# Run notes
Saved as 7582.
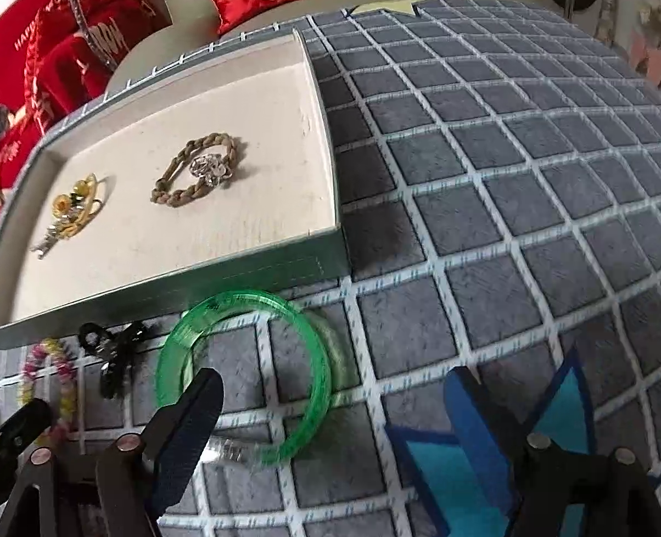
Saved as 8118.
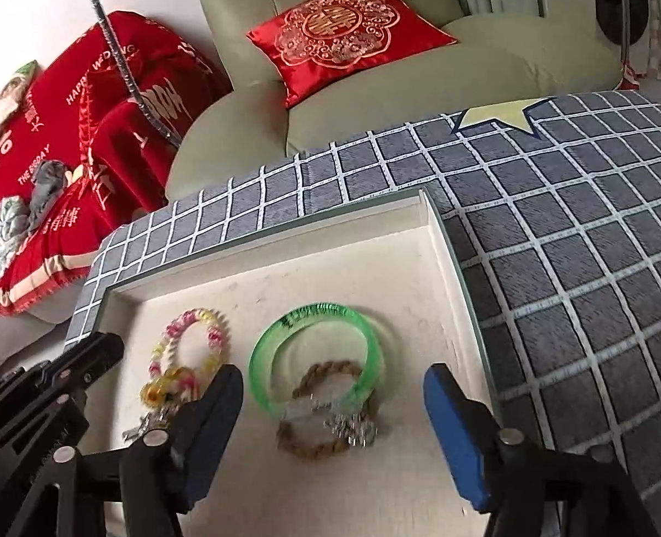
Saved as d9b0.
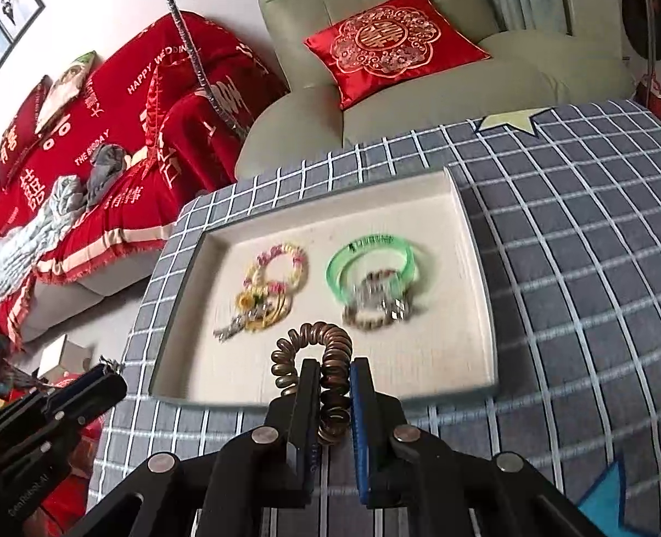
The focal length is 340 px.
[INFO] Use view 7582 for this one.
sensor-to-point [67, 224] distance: 197 millimetres
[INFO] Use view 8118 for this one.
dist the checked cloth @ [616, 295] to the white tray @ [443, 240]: 120 millimetres
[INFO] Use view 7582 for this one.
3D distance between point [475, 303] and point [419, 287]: 25 millimetres
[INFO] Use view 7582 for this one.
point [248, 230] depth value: 167 millimetres
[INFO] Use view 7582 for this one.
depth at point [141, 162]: 218 millimetres
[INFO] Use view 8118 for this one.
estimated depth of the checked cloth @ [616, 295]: 152 millimetres
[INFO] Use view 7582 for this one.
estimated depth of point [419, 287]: 139 millimetres
